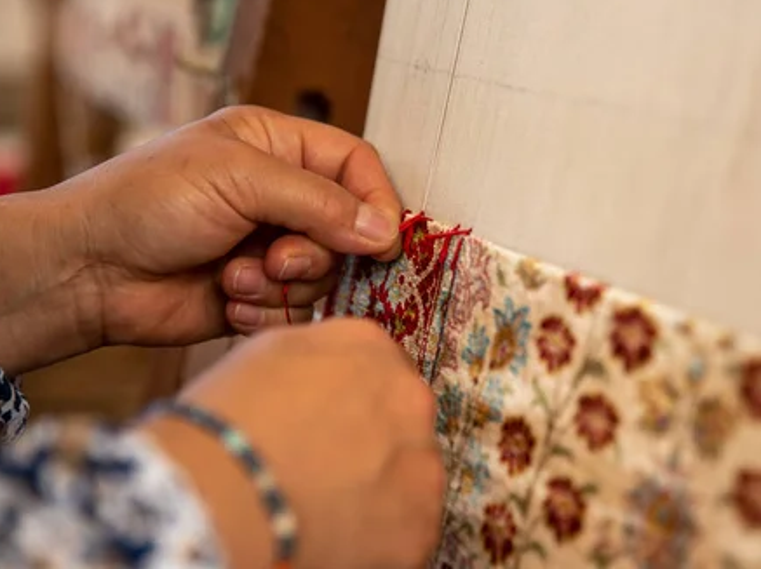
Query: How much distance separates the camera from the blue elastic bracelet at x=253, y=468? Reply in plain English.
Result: The camera is separated from the blue elastic bracelet at x=253, y=468 by 42 cm.
